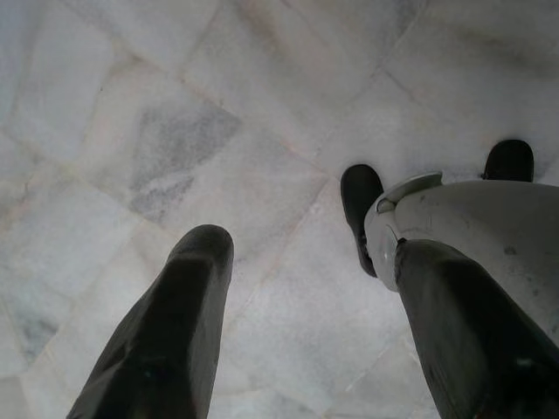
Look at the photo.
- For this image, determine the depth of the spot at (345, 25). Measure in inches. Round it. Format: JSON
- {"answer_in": 23}
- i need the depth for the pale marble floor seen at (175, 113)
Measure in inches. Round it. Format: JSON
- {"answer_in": 25}
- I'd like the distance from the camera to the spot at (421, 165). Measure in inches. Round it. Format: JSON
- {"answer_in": 24}
